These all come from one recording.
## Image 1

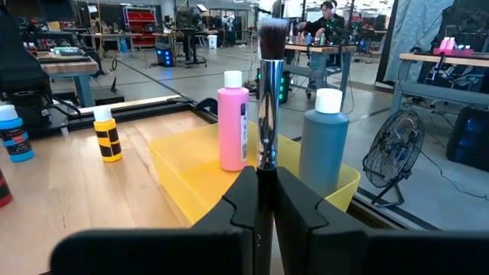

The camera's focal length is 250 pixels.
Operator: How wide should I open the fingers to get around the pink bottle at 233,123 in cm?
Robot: around 4.7 cm
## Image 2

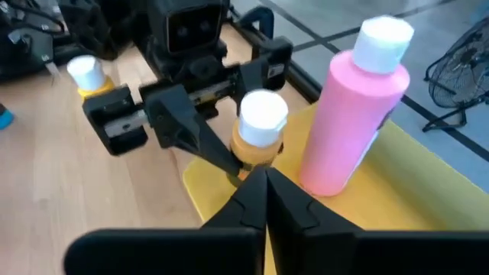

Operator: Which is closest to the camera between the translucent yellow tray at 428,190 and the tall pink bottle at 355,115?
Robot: the tall pink bottle
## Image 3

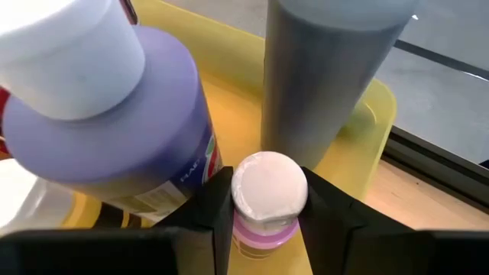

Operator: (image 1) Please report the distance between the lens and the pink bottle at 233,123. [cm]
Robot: around 38.2 cm
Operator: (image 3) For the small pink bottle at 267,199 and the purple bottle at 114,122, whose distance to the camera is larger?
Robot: the small pink bottle
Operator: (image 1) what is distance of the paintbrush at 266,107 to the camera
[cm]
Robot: around 9.3 cm
